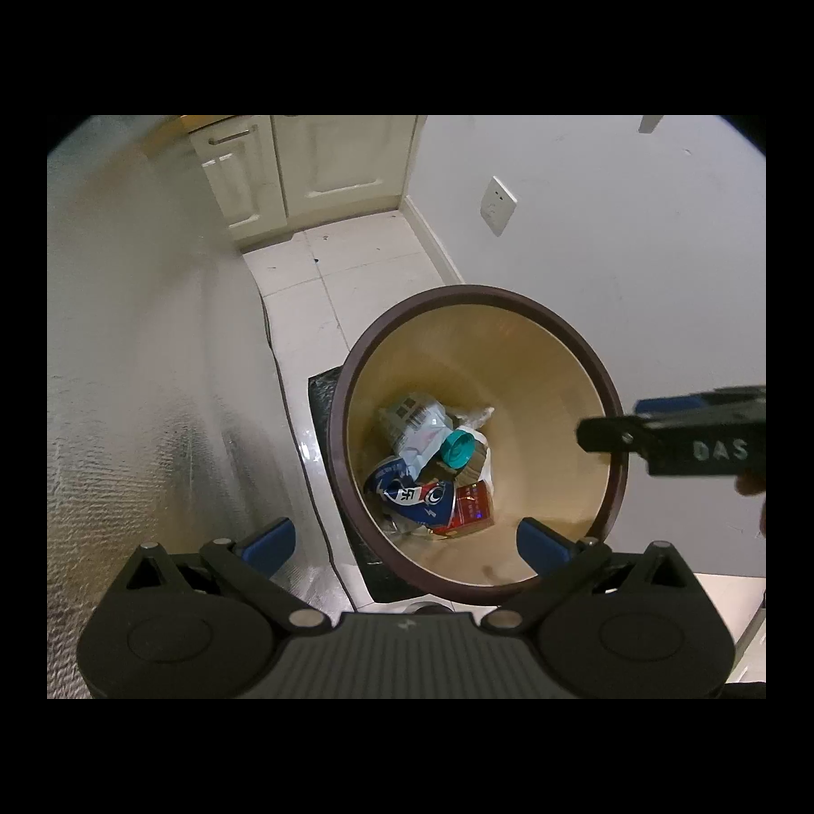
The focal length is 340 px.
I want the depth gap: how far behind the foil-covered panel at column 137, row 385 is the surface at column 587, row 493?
0.100 metres.
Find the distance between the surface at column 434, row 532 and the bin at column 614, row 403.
0.254 metres.
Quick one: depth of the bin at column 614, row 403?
0.250 metres.
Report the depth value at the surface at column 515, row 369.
0.336 metres.
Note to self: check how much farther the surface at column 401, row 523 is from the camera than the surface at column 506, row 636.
0.329 metres.
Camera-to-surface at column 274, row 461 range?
0.466 metres.
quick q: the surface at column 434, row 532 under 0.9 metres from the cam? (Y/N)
Y.
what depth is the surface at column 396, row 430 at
0.389 metres.
